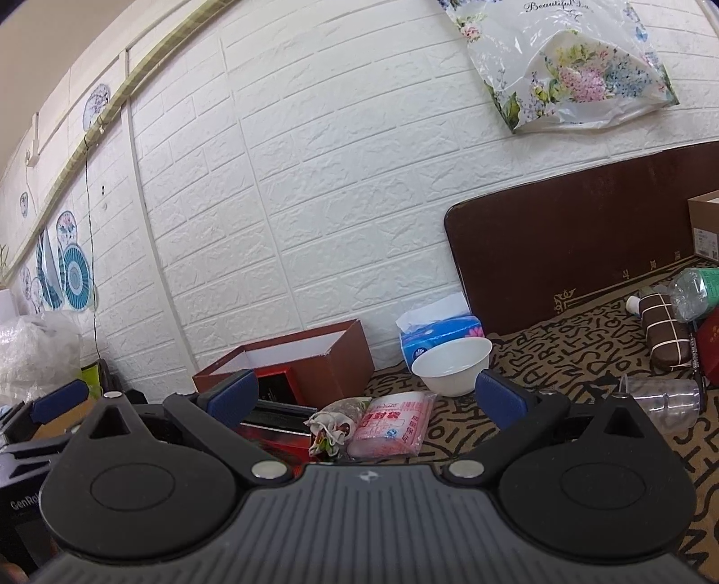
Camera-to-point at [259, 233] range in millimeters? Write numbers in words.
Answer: six hundred forty-five millimetres
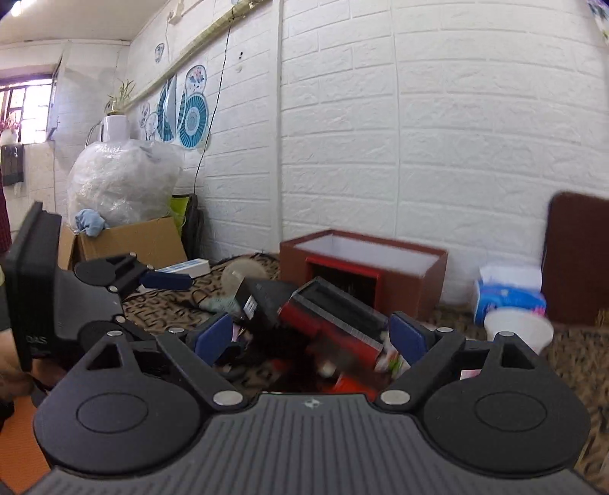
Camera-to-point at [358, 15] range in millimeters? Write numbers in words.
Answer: five hundred six millimetres
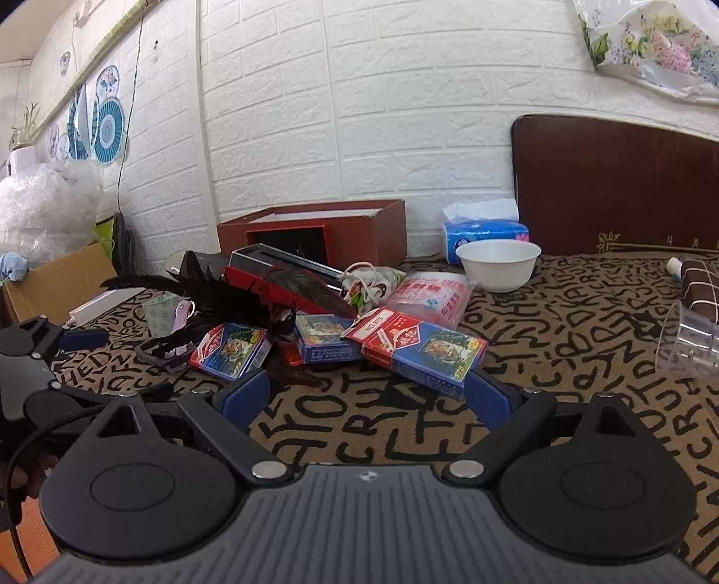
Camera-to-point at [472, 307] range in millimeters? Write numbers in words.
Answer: three hundred seventy-five millimetres
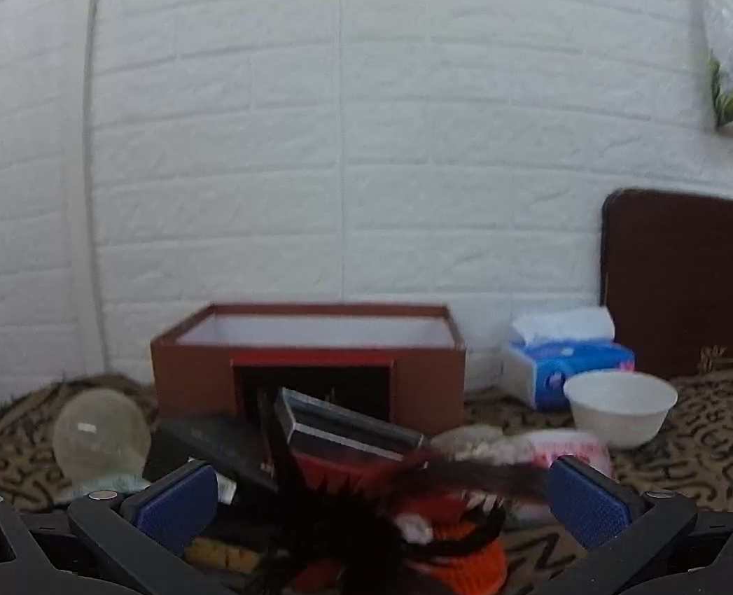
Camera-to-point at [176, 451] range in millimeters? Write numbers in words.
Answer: three hundred one millimetres
